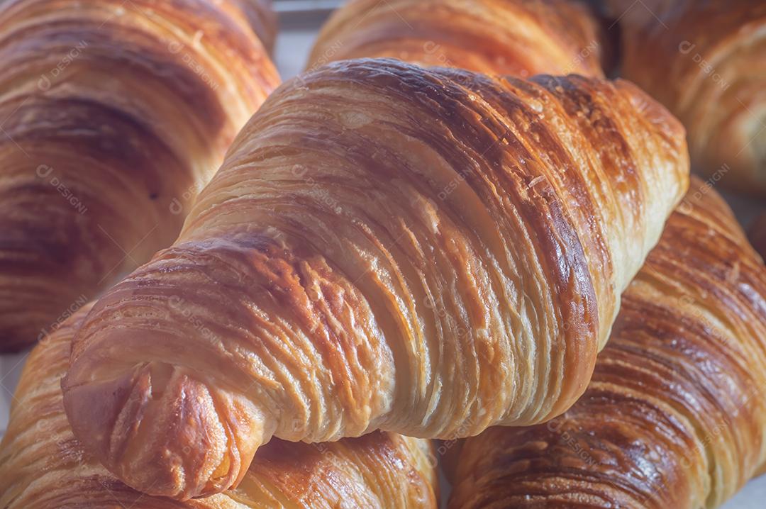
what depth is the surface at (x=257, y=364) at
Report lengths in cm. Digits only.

24.7

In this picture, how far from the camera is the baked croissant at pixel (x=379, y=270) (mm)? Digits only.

259

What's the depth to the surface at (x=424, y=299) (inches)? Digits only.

10.3

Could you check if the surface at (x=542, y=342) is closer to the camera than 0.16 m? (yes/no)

no

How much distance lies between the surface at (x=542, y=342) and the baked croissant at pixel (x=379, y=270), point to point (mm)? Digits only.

37

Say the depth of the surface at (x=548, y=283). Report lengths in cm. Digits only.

26.5

